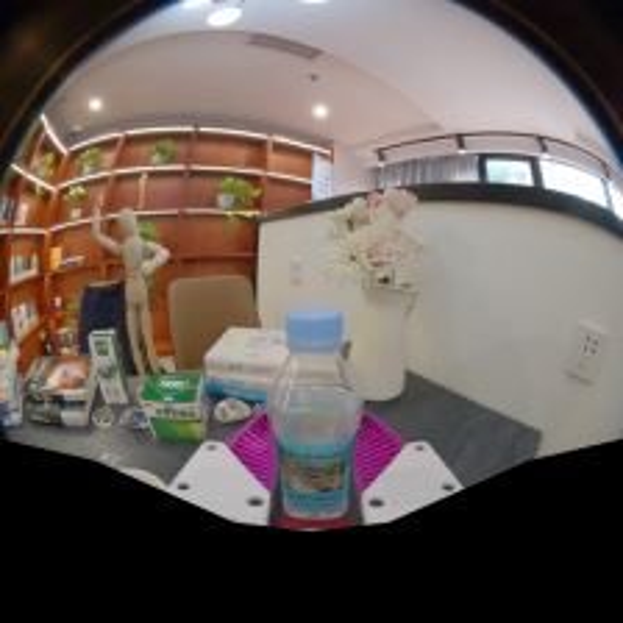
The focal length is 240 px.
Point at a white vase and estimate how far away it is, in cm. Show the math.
Position in the image: (376, 354)
Edges: (353, 341), (406, 346)
Size in the image = sqrt((406 - 353)^2 + (346 - 341)^2) = 53 px
True size ≈ 9.5 cm
Depth = focal length * true size / size in the image = 240 * 9.5 / 53 = 43.0 cm
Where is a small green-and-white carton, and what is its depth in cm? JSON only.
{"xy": [173, 410], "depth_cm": 25.3}
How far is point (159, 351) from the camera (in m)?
1.94
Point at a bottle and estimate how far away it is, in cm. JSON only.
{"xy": [321, 463], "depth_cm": 10.5}
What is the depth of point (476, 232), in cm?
36.2
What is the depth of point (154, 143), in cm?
153.5
